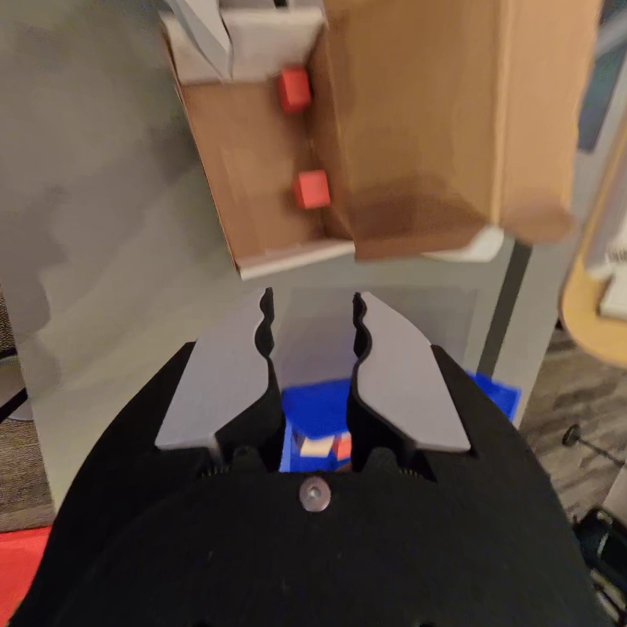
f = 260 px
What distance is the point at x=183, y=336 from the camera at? 0.257 metres from the camera.
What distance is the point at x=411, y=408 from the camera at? 0.070 metres from the camera.
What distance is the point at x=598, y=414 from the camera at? 2.524 metres from the camera.
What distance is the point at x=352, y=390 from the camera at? 0.075 metres from the camera.
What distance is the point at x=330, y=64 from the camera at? 0.187 metres from the camera.
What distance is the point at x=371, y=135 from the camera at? 0.193 metres from the camera.
